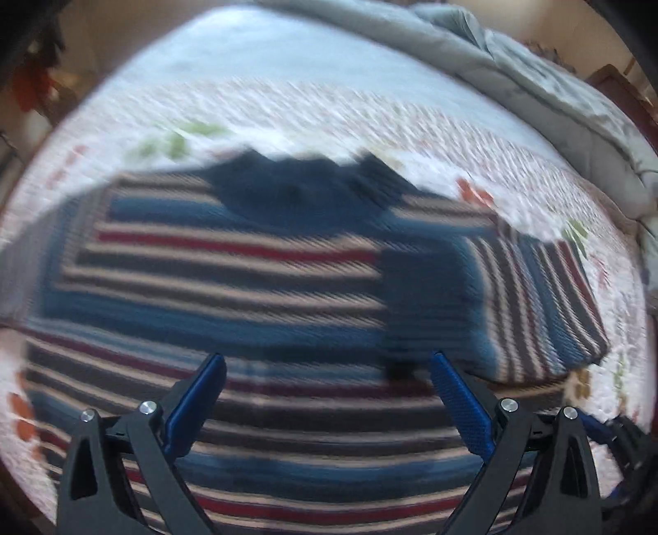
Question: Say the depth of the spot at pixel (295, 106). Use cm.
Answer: 28.5 centimetres

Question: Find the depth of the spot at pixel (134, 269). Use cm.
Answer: 16.3 centimetres

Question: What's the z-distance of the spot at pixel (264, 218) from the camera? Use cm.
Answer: 19.4 centimetres

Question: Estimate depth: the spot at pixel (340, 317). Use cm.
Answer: 17.5 centimetres

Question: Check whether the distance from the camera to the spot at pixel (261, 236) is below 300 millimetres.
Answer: Yes

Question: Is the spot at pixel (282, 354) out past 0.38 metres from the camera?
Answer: No

